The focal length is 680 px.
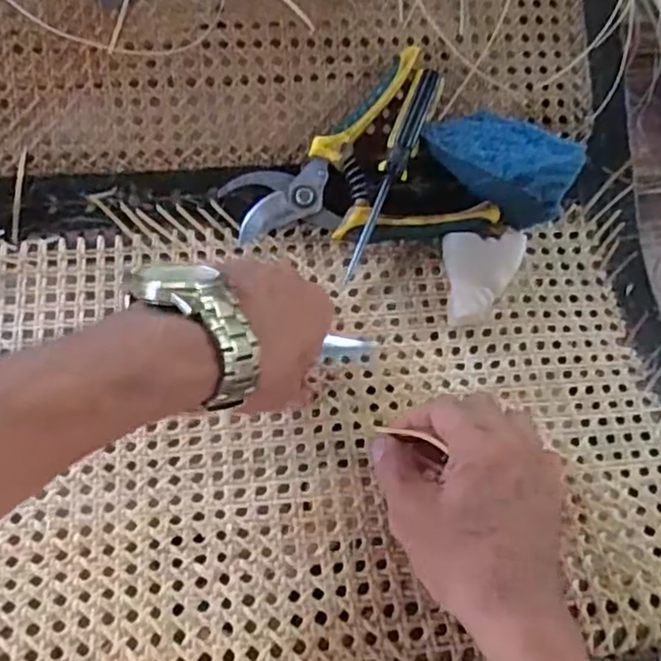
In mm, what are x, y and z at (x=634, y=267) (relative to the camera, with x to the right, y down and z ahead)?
(233, -48, 518)

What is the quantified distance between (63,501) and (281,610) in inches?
5.48

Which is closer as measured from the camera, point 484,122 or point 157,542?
point 157,542

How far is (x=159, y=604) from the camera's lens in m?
0.366

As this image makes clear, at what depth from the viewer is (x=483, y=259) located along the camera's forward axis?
1.551 ft

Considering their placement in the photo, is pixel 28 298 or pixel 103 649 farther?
pixel 28 298

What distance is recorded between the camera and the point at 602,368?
1.558 ft

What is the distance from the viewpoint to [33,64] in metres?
0.469

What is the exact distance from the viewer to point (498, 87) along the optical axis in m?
0.515

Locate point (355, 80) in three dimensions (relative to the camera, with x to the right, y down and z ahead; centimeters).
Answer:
(1.9, -18.5, 50.0)

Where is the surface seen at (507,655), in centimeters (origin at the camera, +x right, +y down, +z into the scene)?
(8.1, 14.8, 30.8)

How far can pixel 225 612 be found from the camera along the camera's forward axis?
1.204ft

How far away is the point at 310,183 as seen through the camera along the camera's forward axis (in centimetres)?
47.9

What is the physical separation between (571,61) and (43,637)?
1.712ft

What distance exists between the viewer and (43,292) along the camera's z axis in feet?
1.480

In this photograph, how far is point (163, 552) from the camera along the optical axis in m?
0.379

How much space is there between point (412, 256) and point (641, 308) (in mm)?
176

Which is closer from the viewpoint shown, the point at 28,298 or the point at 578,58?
the point at 28,298

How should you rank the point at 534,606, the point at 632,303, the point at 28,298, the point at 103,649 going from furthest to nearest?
the point at 632,303 > the point at 28,298 > the point at 103,649 > the point at 534,606

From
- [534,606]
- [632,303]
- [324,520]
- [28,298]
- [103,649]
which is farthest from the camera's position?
[632,303]

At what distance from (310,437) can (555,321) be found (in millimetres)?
201

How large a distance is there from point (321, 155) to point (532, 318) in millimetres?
190

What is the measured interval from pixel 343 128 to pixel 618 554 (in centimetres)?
33.1
